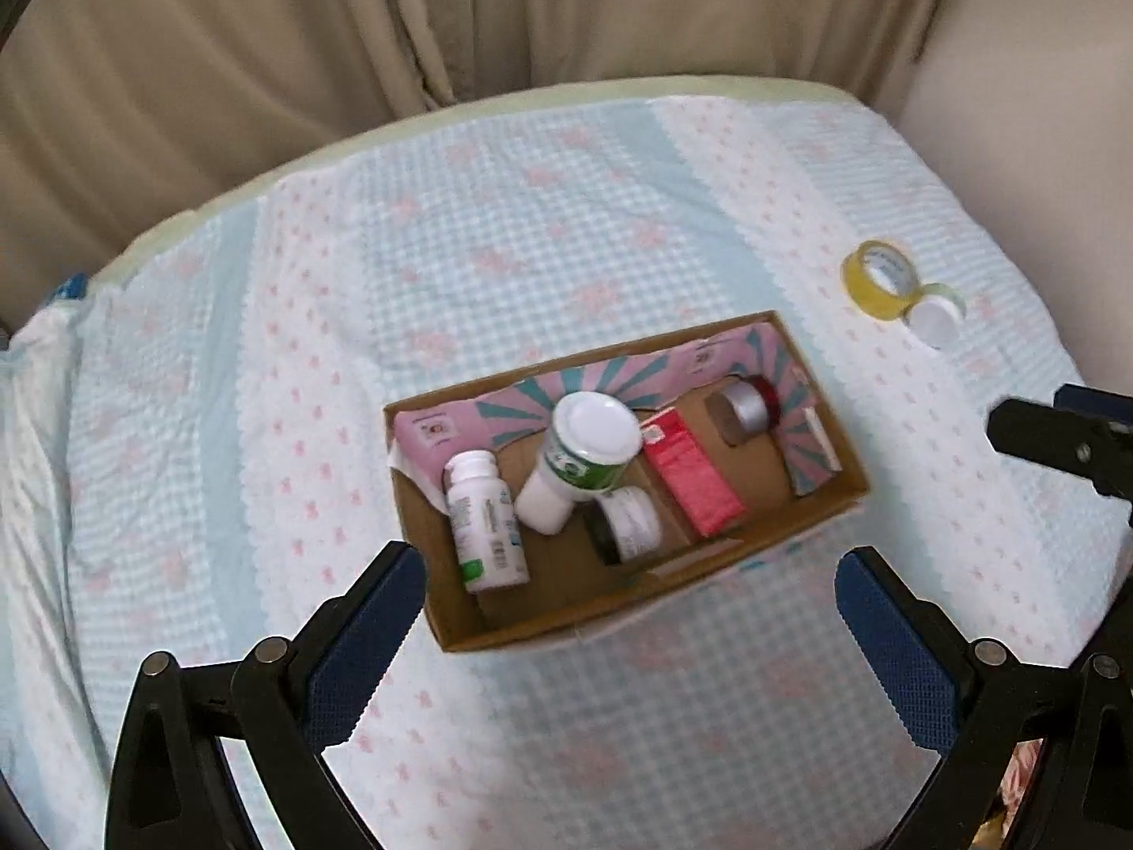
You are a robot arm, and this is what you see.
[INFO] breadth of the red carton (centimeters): 4
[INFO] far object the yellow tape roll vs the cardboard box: yellow tape roll
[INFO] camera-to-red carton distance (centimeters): 37
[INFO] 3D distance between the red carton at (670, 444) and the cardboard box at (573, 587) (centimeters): 13
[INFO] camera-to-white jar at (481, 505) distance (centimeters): 33
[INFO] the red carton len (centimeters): 10
